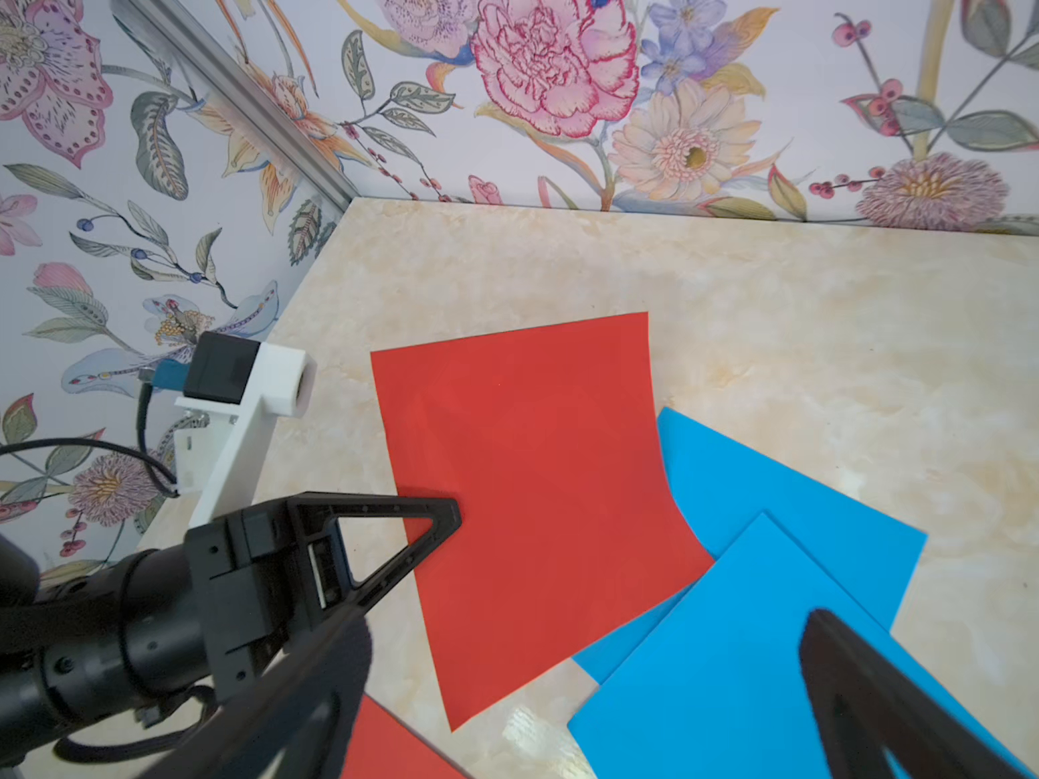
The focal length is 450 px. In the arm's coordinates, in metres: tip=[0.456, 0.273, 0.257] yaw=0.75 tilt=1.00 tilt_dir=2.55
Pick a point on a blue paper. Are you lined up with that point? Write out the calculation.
Blue paper: pixel (730, 486)
Spot straight below the gripper: (707, 652)
Offset right in the picture ≈ 0.028 m
Offset up in the picture ≈ 0.101 m
Picture right, in the arm's axes = (cos(yaw), sin(yaw)) = (cos(0.75), sin(0.75)) = (0.732, 0.682)
Picture up, in the arm's axes = (-sin(yaw), cos(yaw)) = (-0.682, 0.732)
Move = offset right × picture right + offset up × picture up = 0.028 × (0.732, 0.682) + 0.101 × (-0.682, 0.732) = (-0.048, 0.093) m
Target = tip + move = (0.456, 0.273) + (-0.048, 0.093) = (0.408, 0.366) m
Distance to move = √((-0.048)² + 0.093²) = 0.105 m
Lined up (within 0.02 m)? 0.105 ≥ 0.02, so no
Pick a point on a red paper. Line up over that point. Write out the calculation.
Red paper: pixel (521, 425)
Spot straight below the gripper: (707, 652)
Offset right in the picture ≈ -0.080 m
Offset up in the picture ≈ 0.106 m
Picture right, in the arm's axes = (cos(yaw), sin(yaw)) = (cos(0.75), sin(0.75)) = (0.732, 0.682)
Picture up, in the arm's axes = (-sin(yaw), cos(yaw)) = (-0.682, 0.732)
Move = offset right × picture right + offset up × picture up = -0.080 × (0.732, 0.682) + 0.106 × (-0.682, 0.732) = (-0.131, 0.023) m
Target = tip + move = (0.456, 0.273) + (-0.131, 0.023) = (0.325, 0.296) m
Distance to move = √((-0.131)² + 0.023²) = 0.133 m
Lined up before moving (within 0.02 m)? 0.133 ≥ 0.02, so no
